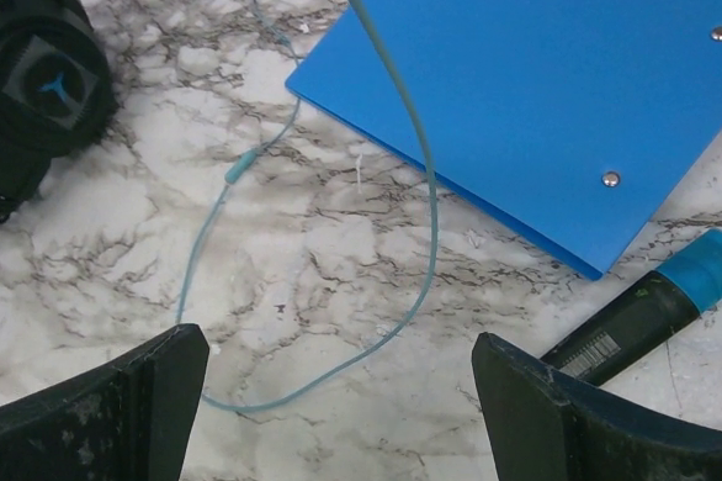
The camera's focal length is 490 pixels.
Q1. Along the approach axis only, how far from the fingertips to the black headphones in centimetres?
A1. approximately 20.1 cm

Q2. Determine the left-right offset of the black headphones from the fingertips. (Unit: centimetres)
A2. 19.1 cm left

